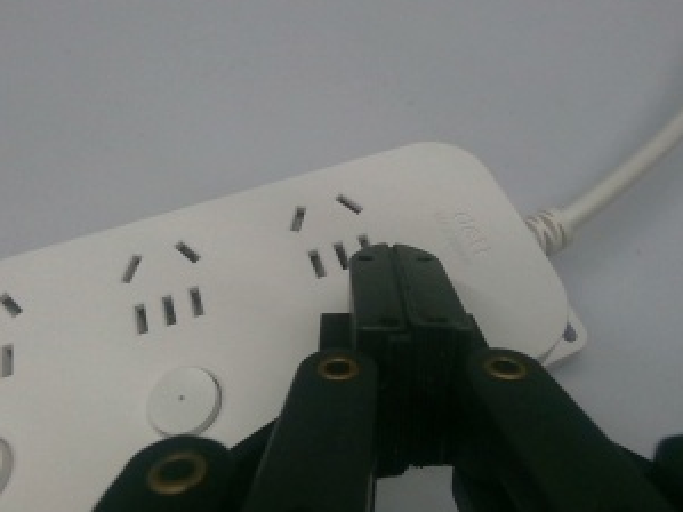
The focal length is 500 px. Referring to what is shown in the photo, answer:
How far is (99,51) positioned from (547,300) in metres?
0.218

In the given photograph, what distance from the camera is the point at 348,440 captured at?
0.189ft

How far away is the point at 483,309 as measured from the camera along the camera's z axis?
117 mm

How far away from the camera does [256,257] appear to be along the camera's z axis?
128mm

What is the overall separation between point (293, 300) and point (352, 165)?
0.047 m

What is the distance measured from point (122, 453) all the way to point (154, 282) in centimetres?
4.1

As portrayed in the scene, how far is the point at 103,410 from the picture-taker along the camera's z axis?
0.106 meters

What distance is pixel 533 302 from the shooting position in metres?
0.117

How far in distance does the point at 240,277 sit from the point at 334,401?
66mm

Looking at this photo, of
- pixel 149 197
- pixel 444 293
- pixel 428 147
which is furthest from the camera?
pixel 149 197

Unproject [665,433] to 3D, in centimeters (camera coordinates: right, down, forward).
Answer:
(8.5, 4.7, 13.1)

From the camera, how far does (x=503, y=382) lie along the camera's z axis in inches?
2.65

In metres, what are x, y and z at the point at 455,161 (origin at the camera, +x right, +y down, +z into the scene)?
(0.033, -0.027, 0.144)

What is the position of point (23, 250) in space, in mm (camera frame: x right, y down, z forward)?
(-107, -2, 165)

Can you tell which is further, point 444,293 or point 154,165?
point 154,165

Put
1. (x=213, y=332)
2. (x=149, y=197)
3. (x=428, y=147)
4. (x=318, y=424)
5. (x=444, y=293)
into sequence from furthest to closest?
(x=149, y=197) → (x=428, y=147) → (x=213, y=332) → (x=444, y=293) → (x=318, y=424)

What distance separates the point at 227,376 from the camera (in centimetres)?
11.0

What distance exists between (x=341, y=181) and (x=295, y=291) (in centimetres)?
3.7

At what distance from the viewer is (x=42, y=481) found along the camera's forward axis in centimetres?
9.9

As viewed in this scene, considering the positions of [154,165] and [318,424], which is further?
[154,165]

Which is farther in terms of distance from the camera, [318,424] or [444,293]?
[444,293]

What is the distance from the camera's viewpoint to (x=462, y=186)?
0.456ft

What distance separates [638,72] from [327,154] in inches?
5.51
